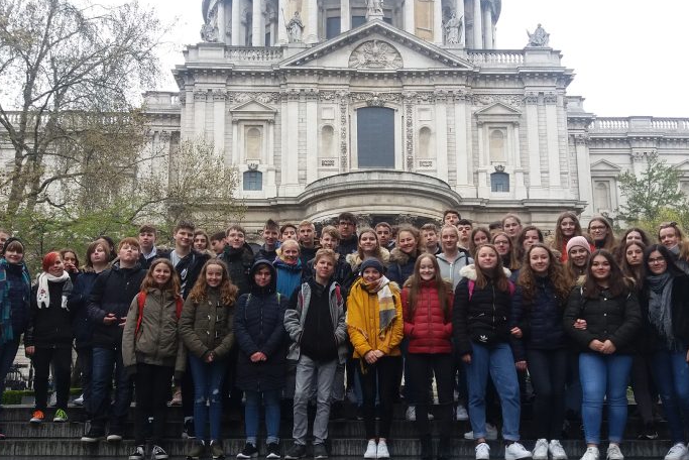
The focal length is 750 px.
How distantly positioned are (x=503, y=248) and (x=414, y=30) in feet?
150

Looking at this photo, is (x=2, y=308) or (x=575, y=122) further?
(x=575, y=122)

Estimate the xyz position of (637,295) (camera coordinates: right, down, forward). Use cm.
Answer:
(312, 69, 808)

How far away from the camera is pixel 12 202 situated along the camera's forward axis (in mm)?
20254

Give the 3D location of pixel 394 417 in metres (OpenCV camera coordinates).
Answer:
(0.62, 2.31, 9.32)

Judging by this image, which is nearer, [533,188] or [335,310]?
[335,310]

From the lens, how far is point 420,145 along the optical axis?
40.1 metres

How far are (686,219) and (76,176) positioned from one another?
25606mm

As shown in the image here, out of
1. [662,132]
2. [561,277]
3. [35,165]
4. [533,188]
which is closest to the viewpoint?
[561,277]

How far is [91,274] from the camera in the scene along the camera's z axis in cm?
972

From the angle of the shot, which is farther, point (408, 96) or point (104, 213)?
point (408, 96)

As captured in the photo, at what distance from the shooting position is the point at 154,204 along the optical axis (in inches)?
1038

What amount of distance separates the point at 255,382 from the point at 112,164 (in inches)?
616

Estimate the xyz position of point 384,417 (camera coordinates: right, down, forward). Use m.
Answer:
(0.44, 2.04, 8.22)

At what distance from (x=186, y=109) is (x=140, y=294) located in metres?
32.9

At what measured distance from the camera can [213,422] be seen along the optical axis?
832 cm

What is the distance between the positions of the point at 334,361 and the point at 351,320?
52 centimetres

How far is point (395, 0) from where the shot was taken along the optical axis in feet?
186

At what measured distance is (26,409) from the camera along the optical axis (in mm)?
10262

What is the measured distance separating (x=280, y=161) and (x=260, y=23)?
20213mm

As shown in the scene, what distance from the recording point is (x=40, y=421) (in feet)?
30.4

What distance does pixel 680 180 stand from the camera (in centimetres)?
4783

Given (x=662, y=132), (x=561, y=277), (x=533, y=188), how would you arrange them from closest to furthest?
(x=561, y=277) → (x=533, y=188) → (x=662, y=132)
